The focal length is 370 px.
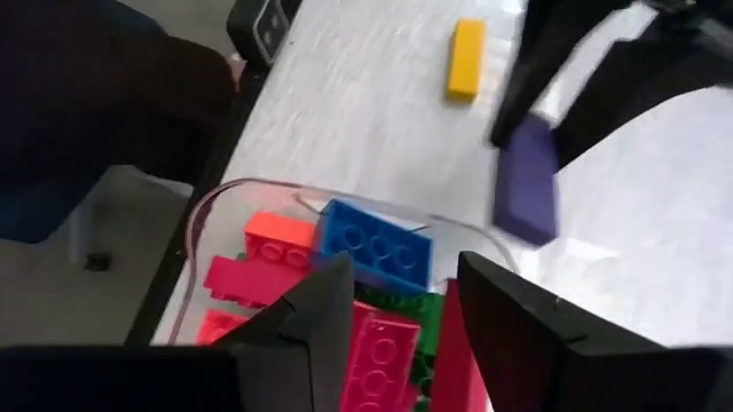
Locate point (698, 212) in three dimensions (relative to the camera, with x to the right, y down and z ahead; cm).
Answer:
(27.2, 0.4, 30.2)

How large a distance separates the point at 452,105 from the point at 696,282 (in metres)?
0.24

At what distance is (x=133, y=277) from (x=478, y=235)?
3.351 ft

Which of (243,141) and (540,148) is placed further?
(243,141)

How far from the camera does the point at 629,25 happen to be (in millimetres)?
349

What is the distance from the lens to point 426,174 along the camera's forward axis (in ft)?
1.02

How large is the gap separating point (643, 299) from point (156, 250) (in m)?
1.08

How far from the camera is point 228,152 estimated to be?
31.6cm

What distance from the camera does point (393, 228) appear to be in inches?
8.05

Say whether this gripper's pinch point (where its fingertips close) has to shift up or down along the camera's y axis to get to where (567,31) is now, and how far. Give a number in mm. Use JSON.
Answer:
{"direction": "up", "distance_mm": 92}

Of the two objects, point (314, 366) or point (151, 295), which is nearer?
point (314, 366)

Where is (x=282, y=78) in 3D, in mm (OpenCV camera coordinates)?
(-76, -117, 335)

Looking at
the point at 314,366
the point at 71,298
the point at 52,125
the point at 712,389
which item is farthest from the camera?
the point at 71,298

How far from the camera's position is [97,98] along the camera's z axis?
527 millimetres

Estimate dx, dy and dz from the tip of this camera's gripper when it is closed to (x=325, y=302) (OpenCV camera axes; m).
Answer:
(-0.018, 0.000, -0.037)

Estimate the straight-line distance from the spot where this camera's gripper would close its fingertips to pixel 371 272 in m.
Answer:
0.09

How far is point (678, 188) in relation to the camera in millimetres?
307

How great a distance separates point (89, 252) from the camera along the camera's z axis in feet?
3.33

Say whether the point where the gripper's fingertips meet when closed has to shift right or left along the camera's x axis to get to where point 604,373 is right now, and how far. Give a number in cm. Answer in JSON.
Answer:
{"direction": "right", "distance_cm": 2.1}

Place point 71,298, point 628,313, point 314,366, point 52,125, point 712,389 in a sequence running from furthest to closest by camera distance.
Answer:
point 71,298 > point 52,125 > point 628,313 > point 314,366 > point 712,389

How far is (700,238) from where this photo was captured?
29.6 centimetres

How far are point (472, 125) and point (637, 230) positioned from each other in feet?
0.52

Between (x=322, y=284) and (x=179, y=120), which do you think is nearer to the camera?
(x=322, y=284)

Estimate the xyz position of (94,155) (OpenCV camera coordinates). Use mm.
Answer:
(-423, -82, 573)

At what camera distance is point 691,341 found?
0.902 feet

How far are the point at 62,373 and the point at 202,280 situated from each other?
0.900 feet

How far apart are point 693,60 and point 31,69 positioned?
0.70 m
